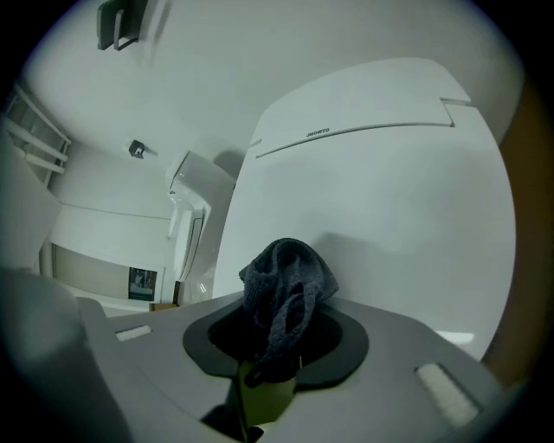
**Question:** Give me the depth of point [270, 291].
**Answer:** 0.077 meters

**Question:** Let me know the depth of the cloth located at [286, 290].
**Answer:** 0.080 meters

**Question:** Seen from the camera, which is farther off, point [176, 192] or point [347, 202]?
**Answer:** point [176, 192]

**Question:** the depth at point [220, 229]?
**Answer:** 0.740 meters

